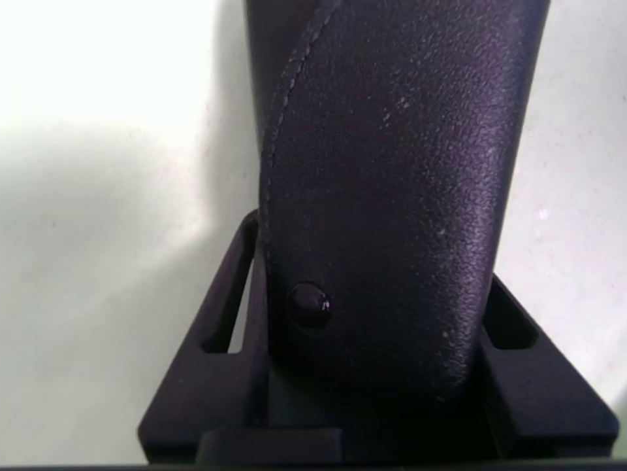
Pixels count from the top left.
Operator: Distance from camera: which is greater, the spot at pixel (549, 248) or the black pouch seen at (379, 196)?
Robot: spot at pixel (549, 248)
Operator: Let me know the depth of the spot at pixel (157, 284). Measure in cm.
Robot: 13.1
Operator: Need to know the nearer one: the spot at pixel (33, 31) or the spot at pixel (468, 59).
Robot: spot at pixel (468, 59)
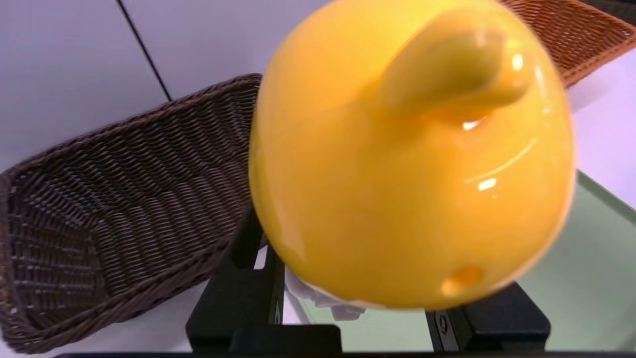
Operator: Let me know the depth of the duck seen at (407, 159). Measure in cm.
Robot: 6.1
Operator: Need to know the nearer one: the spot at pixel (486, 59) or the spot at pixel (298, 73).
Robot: spot at pixel (486, 59)
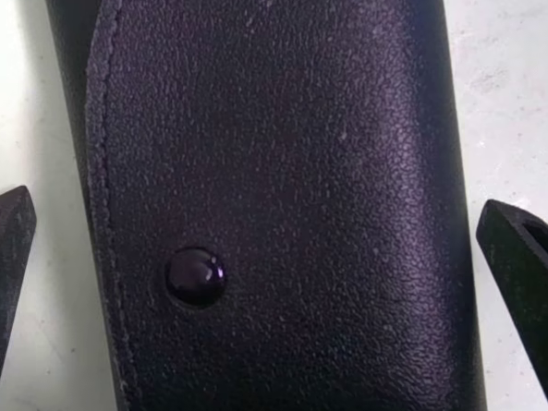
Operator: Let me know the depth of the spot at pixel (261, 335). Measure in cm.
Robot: 8.7
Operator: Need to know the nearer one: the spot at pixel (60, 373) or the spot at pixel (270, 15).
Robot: spot at pixel (270, 15)
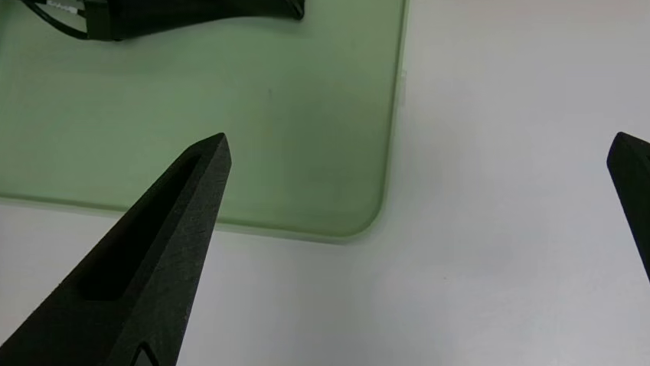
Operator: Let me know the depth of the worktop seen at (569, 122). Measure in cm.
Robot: 35.7
